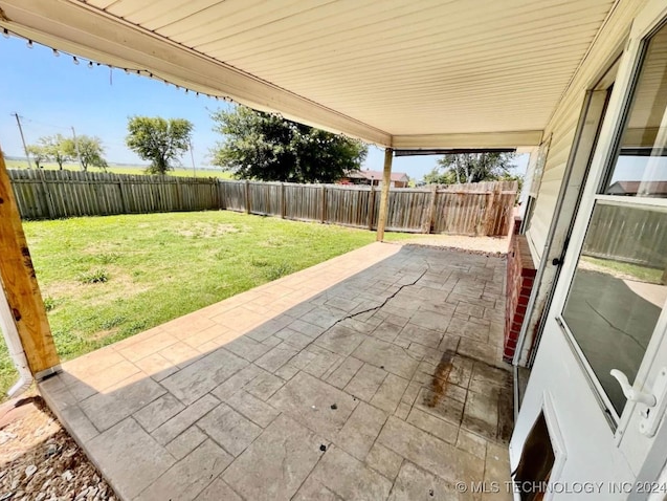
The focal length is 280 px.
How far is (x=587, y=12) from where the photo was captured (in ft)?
4.92

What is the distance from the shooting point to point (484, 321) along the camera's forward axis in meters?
3.14

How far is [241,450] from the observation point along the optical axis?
1.58 metres

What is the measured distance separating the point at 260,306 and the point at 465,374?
225 cm

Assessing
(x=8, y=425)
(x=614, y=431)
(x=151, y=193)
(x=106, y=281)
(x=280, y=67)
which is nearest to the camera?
(x=614, y=431)

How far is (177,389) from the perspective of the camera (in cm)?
201

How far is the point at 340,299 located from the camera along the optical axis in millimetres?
3584

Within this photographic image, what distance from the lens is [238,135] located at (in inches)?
543

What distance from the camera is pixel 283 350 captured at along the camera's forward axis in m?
2.49

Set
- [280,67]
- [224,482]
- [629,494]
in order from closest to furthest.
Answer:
1. [629,494]
2. [224,482]
3. [280,67]

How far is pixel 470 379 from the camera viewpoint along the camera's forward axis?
223 cm

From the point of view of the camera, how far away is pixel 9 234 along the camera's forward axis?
173 cm

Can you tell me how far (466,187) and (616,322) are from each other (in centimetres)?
896

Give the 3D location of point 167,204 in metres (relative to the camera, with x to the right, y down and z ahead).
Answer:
(-6.68, -1.83, 11.10)

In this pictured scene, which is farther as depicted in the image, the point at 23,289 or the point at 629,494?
the point at 23,289

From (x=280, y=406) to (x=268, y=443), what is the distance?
0.28 meters

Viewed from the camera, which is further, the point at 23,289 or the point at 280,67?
the point at 280,67

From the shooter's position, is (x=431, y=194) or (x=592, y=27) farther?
(x=431, y=194)

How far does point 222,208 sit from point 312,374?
1188 cm

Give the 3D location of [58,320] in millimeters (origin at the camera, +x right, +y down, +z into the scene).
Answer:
(-2891, 731, 2904)

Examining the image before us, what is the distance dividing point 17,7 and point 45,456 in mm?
2407

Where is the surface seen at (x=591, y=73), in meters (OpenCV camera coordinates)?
(1.64, -1.13, 1.75)

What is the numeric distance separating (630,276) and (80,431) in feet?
9.23
